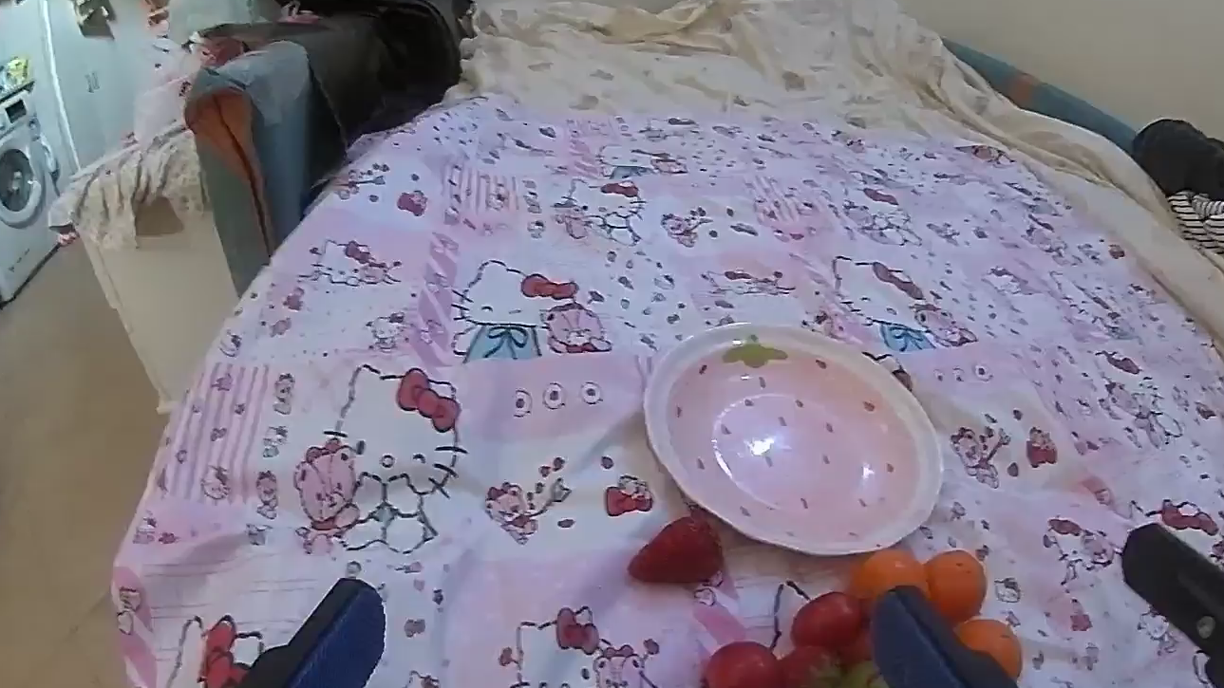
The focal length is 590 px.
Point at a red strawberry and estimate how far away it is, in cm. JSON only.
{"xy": [682, 554], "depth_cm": 28.2}
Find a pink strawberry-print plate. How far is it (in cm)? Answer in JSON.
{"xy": [777, 425], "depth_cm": 39.1}
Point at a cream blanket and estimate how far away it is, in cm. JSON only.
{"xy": [788, 48], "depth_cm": 118.6}
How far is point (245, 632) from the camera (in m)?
0.213
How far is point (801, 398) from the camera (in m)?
0.413
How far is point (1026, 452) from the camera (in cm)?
36.8
